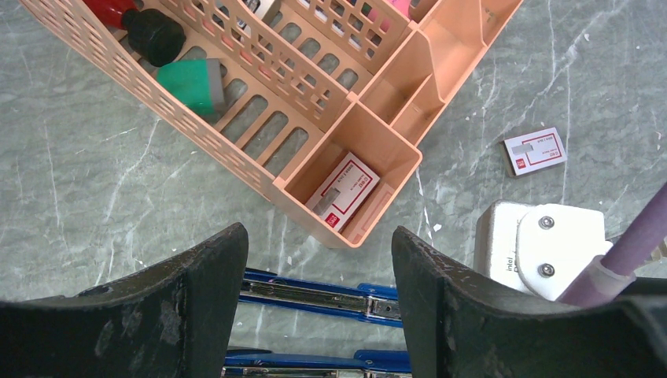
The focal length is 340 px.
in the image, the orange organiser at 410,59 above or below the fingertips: above
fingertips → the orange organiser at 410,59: 7.8 inches
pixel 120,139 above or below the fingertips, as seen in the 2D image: above
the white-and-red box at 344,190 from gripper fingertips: 6.0 inches
